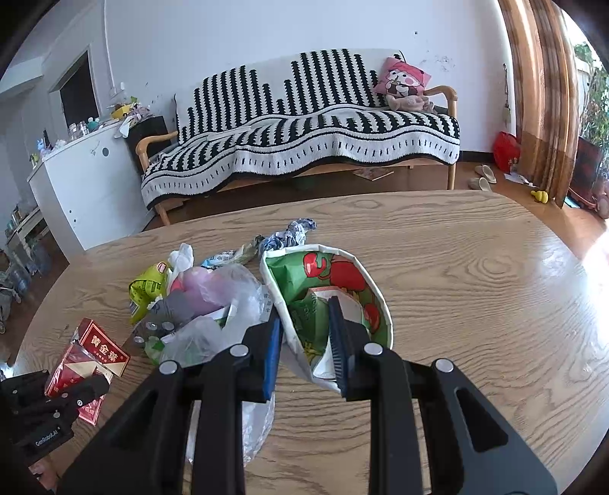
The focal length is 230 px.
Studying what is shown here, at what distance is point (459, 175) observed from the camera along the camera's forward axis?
1.384 metres

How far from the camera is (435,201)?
0.341 metres

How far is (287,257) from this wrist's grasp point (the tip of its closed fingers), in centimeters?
3.4

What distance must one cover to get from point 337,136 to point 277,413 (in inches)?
36.84

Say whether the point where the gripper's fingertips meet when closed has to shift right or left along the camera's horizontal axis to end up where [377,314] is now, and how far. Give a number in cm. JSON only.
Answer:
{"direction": "right", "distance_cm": 3.8}

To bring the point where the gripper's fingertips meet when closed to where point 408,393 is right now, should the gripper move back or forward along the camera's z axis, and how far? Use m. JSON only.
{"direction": "back", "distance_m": 0.075}

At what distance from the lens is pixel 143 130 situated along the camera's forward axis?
1206 millimetres

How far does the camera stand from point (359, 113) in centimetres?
92.8

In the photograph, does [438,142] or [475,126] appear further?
[475,126]

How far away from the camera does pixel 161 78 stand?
1.158m

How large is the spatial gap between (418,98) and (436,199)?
1.000 meters

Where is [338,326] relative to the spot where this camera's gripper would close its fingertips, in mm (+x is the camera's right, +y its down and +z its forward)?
(12, -5, -37)

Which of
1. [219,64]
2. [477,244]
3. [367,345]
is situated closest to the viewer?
[367,345]

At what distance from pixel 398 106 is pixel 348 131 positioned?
1.586 ft

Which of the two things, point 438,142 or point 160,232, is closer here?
point 160,232

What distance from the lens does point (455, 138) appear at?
821 millimetres

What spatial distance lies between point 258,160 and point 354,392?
976mm

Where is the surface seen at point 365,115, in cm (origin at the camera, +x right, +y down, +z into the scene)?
(26.4, -59.5, 89.3)

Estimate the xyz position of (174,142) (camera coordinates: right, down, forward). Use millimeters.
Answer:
(-888, -719, 1278)

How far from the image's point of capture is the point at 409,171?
1517 millimetres

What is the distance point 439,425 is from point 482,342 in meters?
0.165

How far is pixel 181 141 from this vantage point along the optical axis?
4.265 ft

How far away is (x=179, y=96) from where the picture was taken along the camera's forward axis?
1207 millimetres

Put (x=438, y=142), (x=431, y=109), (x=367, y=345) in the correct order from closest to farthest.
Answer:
1. (x=367, y=345)
2. (x=438, y=142)
3. (x=431, y=109)

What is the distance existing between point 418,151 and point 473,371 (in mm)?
972

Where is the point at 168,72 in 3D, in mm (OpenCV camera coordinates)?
(-1031, -1326, 1142)

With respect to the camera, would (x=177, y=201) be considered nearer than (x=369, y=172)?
Yes
